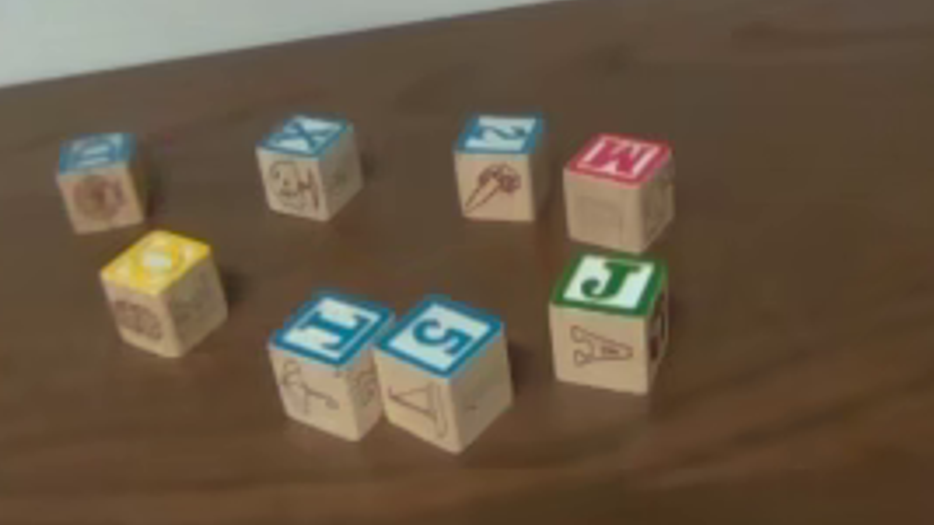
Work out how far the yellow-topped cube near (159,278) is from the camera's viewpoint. Estimated at 389mm.
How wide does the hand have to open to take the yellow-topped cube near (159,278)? Around 39mm, I'd say.
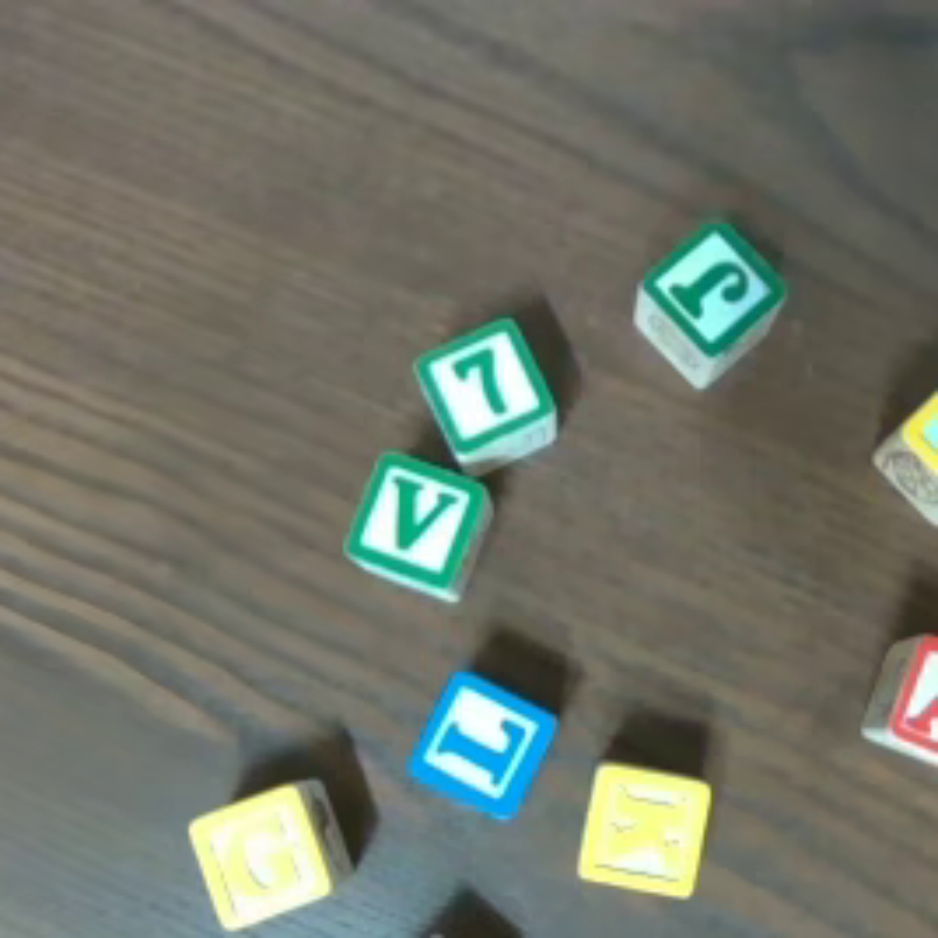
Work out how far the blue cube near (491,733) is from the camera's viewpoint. Estimated at 297mm.
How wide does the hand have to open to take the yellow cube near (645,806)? Around 30mm, I'd say.
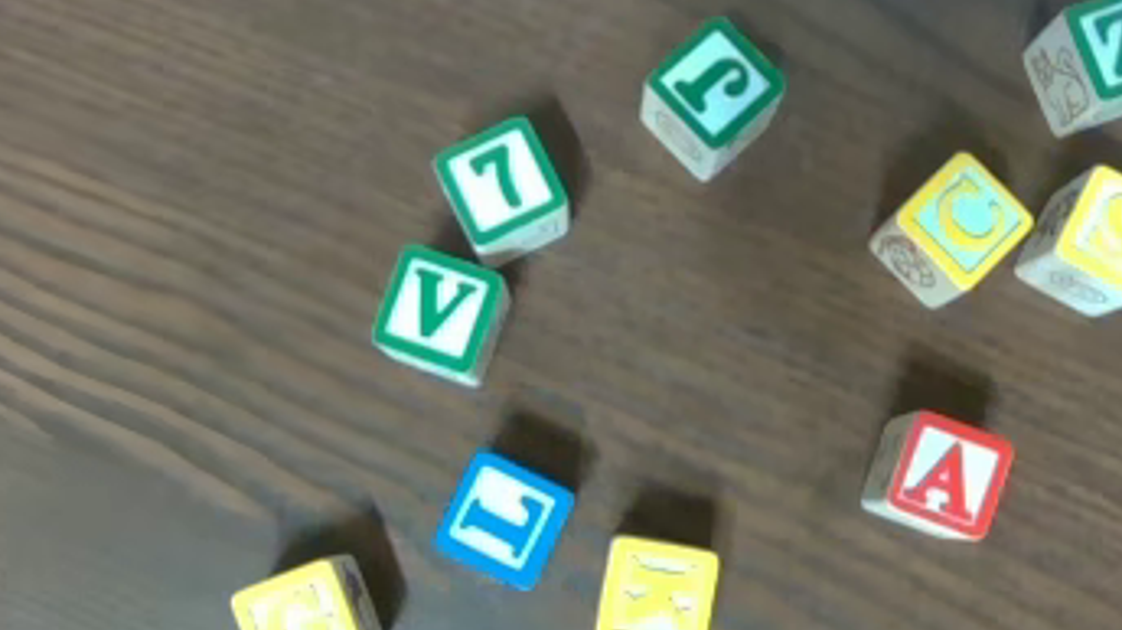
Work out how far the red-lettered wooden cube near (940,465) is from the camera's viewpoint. Estimated at 296mm.
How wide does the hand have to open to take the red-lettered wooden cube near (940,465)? Around 36mm, I'd say.
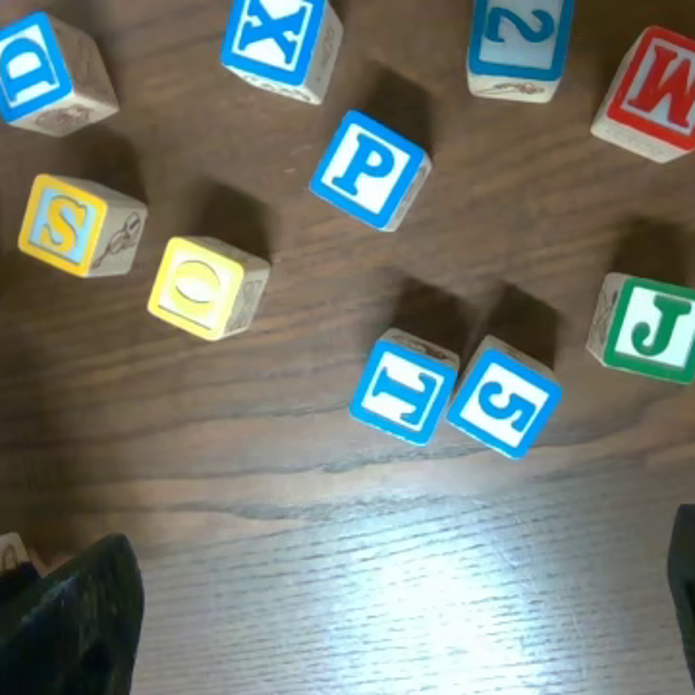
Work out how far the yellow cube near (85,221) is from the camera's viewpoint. Estimated at 226mm.
